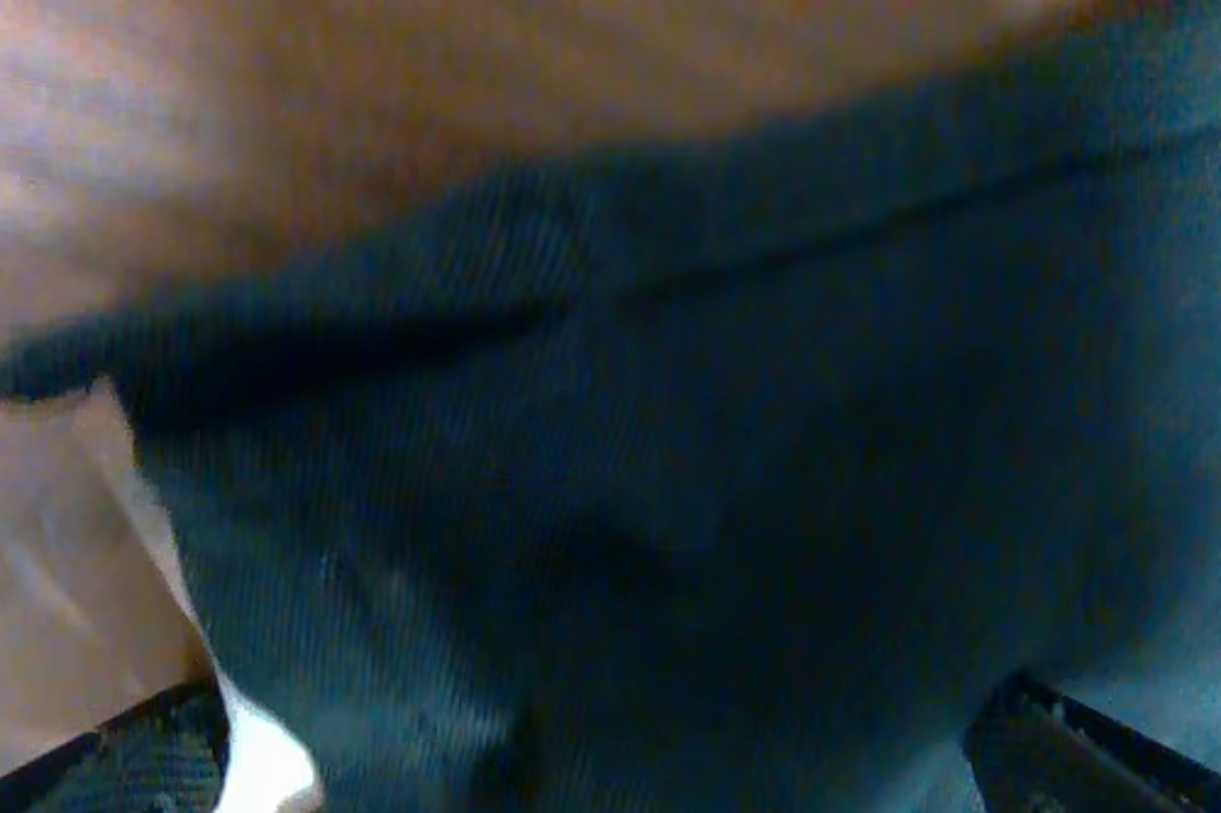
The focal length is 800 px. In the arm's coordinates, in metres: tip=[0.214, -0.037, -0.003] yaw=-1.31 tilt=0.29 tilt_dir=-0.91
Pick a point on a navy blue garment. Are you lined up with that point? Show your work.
Navy blue garment: pixel (797, 426)
Where the gripper would land: (575, 678)
Offset right in the image ≈ 0.028 m
Offset up in the image ≈ 0.033 m
Image right, in the arm's axes = (cos(yaw), sin(yaw)) = (cos(-1.31), sin(-1.31)) = (0.258, -0.966)
Image up, in the arm's axes = (-sin(yaw), cos(yaw)) = (0.966, 0.258)
Move = offset right · image right + offset up · image up = 0.028 · (0.258, -0.966) + 0.033 · (0.966, 0.258) = (0.039, -0.019) m
Goal = tip + move = (0.214, -0.037) + (0.039, -0.019) = (0.253, -0.056) m
Length of the move = √(0.039² + (-0.019)²) = 0.043 m
Lined up (within 0.02 m)? 0.043 ≥ 0.02, so no
